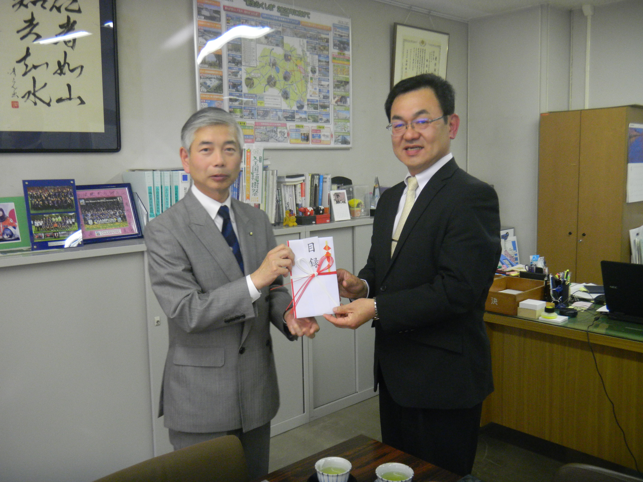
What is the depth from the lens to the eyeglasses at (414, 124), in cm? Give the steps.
Edges: (386, 128), (443, 117)
Actual span parallel to the image plane ≈ 15.8 cm
Span in pixels = sqrt((443 - 386)^2 + (128 - 117)^2) = 58 px
Focal length ≈ 610 px
Distance = focal length * actual span / span in pixels = 610 * 15.8 / 58 = 166.2 cm
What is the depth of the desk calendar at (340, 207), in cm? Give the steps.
Edges: (338, 190), (341, 220)
Actual span parallel to the image plane ≈ 18.0 cm
Span in pixels = sqrt((341 - 338)^2 + (220 - 190)^2) = 30 px
Distance = focal length * actual span / span in pixels = 610 * 18.0 / 30 = 366.0 cm
